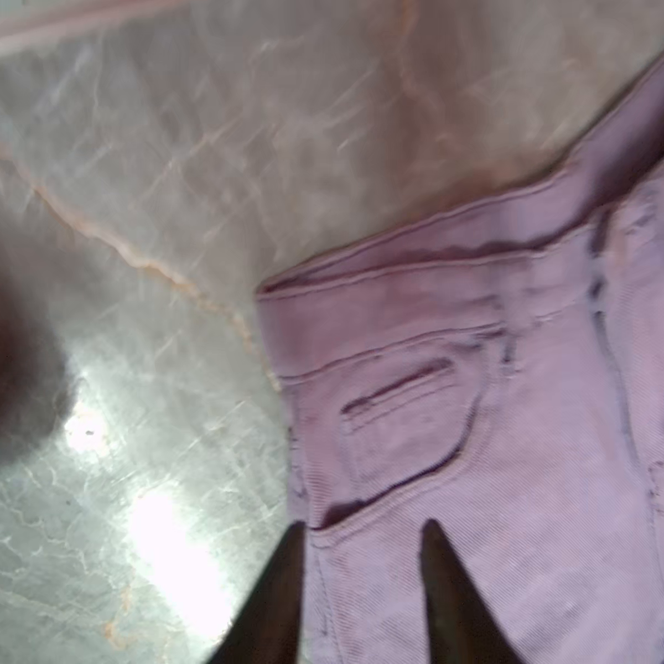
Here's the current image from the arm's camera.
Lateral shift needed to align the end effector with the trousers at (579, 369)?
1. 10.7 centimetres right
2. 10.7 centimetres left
1.
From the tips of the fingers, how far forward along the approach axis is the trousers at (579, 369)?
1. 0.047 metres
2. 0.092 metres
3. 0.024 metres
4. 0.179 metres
2.
